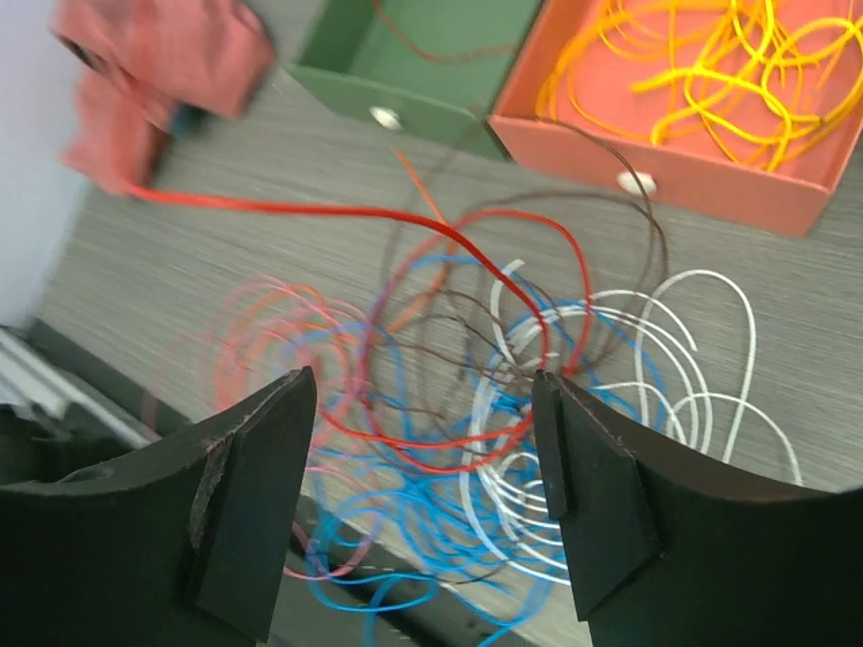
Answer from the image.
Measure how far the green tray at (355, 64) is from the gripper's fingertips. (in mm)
401 millimeters.
